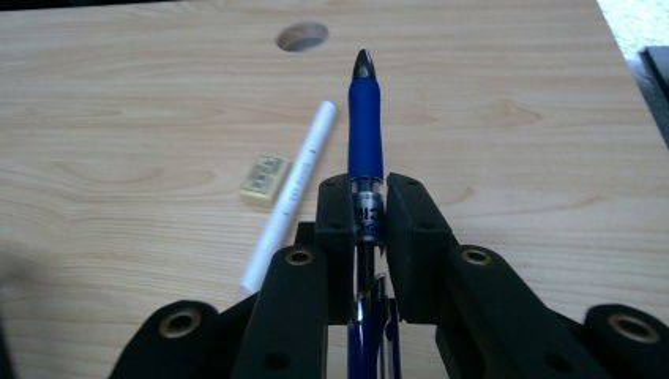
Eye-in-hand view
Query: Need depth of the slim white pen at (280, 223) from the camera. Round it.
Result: Approximately 19 centimetres
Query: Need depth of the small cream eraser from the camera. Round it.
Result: Approximately 21 centimetres
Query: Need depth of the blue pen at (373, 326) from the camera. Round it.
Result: Approximately 9 centimetres
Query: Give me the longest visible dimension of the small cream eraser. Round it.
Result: Approximately 3 centimetres
